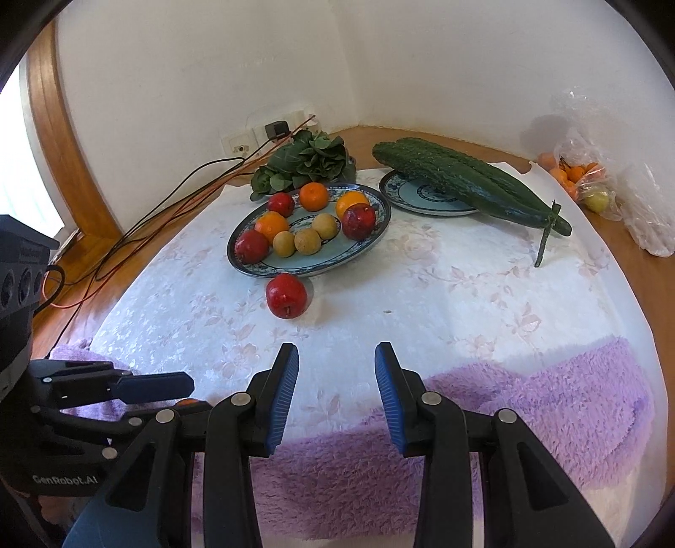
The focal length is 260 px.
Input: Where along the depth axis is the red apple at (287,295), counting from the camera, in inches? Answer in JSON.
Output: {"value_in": 7.0}
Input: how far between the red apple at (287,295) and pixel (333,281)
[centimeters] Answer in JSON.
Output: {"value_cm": 4.9}
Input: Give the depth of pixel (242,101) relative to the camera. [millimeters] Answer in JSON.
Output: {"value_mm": 502}
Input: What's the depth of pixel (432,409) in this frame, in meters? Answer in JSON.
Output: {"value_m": 0.071}
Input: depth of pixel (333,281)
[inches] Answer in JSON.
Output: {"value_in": 8.5}
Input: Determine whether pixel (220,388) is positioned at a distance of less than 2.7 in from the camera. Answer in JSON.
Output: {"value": false}
